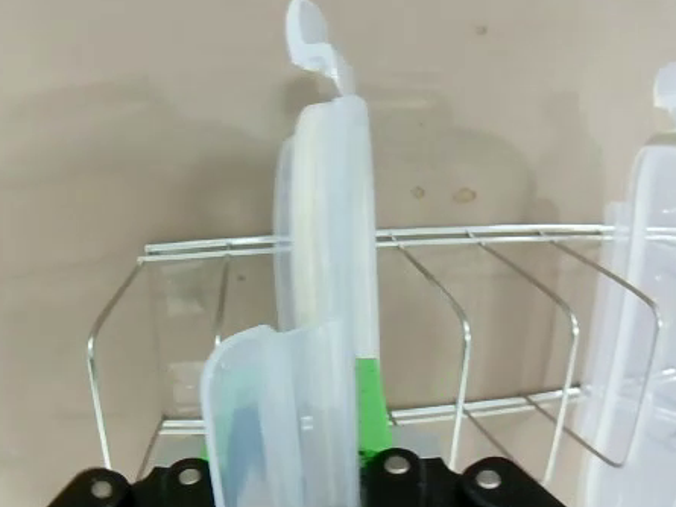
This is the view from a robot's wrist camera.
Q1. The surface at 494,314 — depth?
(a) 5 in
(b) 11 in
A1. b

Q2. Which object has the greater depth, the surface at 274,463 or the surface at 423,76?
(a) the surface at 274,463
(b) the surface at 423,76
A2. b

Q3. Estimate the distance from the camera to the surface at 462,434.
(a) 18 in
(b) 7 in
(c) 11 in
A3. c

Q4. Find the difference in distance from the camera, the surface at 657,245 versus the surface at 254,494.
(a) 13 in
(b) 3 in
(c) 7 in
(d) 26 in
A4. c

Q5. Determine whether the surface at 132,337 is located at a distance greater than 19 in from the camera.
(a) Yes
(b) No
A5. b

